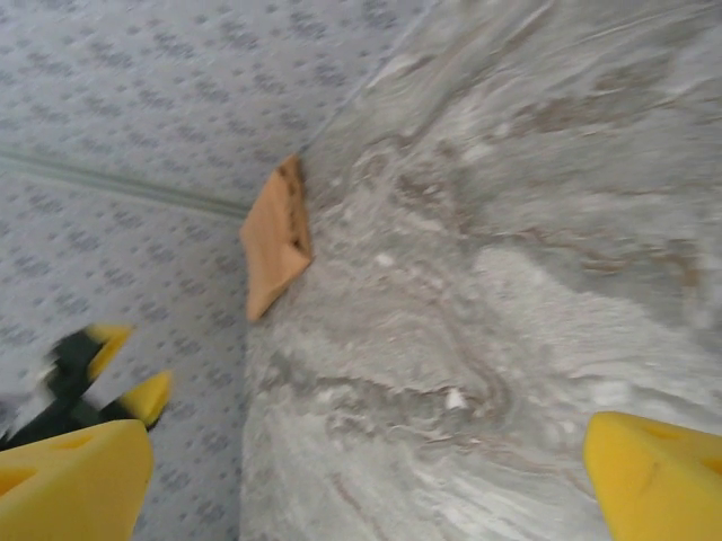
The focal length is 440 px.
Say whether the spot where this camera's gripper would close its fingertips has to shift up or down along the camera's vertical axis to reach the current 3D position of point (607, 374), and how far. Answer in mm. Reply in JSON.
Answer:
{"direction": "down", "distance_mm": 30}

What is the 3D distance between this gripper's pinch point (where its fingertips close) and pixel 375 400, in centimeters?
38.9

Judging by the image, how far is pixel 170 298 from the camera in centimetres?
83.4

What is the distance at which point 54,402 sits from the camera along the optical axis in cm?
43.5

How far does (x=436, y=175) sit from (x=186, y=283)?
60.3 centimetres

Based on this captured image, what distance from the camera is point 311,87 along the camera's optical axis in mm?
629

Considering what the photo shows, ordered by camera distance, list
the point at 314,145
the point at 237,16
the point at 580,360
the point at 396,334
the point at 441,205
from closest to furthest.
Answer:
the point at 580,360 → the point at 441,205 → the point at 396,334 → the point at 237,16 → the point at 314,145

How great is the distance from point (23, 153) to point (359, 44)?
0.610 m

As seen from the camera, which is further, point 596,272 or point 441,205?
point 441,205

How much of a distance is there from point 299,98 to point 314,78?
0.048 m

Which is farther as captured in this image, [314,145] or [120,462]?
[314,145]

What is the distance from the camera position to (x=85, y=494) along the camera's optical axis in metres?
0.074

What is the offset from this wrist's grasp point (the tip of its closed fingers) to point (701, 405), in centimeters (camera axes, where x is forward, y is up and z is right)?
(13.8, -3.6, 17.8)

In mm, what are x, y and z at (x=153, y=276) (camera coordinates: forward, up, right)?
(828, -11, -394)

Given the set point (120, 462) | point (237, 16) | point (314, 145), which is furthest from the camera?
point (314, 145)

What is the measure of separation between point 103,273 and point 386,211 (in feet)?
1.871

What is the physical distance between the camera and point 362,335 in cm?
50.6

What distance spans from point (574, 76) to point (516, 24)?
0.093 meters

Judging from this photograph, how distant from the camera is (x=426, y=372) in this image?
408 mm

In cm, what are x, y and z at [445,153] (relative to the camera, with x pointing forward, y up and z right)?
(43.3, 11.5, 8.1)

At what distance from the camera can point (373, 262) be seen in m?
0.510

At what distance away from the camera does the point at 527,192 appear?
1.131 feet

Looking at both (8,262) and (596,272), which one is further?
(8,262)

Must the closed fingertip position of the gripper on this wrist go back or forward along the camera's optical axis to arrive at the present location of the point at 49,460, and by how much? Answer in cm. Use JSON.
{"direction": "back", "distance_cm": 2.0}

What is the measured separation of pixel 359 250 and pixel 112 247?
526mm

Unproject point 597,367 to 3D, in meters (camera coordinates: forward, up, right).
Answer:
(0.279, -0.062, 0.150)

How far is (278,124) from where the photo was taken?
70.6 centimetres
